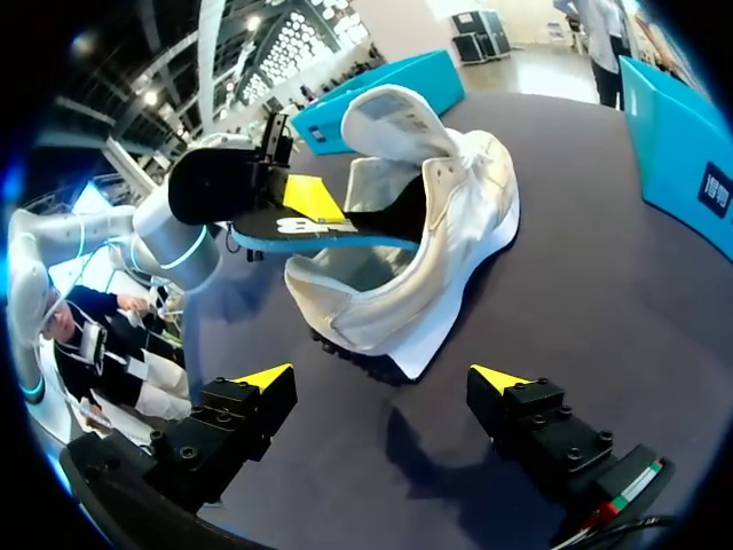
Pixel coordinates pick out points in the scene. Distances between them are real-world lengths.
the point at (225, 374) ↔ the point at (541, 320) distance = 42 centimeters.
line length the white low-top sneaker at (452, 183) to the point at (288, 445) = 28 centimeters.
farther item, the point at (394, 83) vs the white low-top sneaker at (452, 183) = The point at (394, 83).
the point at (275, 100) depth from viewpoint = 481 centimeters.
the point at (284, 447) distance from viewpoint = 20 centimeters.
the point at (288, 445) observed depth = 20 centimeters.
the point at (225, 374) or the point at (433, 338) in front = The point at (433, 338).
